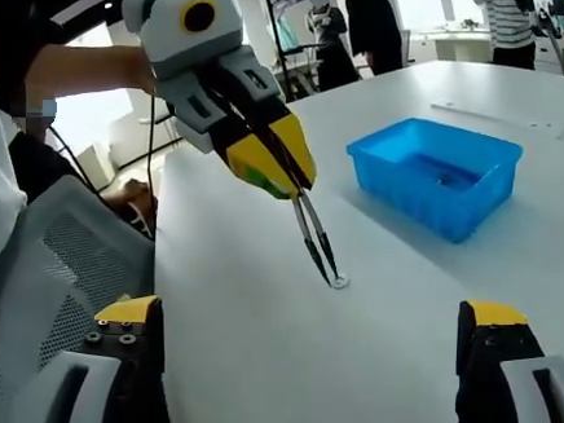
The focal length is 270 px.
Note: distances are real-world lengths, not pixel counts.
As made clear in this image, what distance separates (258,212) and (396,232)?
172 mm

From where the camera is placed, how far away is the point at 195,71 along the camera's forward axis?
180 mm

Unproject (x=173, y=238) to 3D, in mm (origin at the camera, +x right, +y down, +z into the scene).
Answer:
(-146, 39, 350)

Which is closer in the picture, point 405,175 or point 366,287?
point 366,287

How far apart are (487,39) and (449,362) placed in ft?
11.566

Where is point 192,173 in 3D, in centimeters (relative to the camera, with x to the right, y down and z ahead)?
(-18.7, -7.4, 54.2)

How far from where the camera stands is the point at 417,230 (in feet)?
0.757

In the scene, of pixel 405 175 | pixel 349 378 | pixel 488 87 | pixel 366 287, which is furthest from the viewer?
pixel 488 87

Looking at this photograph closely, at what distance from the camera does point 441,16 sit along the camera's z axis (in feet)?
12.142

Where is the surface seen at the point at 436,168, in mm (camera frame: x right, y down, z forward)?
(188, -49, 294)

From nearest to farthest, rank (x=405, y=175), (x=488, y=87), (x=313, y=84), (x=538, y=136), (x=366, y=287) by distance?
(x=366, y=287) → (x=405, y=175) → (x=538, y=136) → (x=488, y=87) → (x=313, y=84)

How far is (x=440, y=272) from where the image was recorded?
18.5 centimetres

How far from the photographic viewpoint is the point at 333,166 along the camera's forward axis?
0.386m

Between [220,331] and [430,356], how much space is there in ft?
0.518

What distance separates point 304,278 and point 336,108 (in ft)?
1.748

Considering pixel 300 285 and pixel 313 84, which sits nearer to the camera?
pixel 300 285

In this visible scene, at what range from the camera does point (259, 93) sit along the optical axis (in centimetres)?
17.7

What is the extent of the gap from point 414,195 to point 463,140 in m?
0.113

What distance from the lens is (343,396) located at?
0.451ft

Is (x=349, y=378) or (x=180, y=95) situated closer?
(x=349, y=378)

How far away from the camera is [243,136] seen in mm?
162

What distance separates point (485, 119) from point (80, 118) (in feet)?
16.144

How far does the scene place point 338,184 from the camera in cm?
34.3
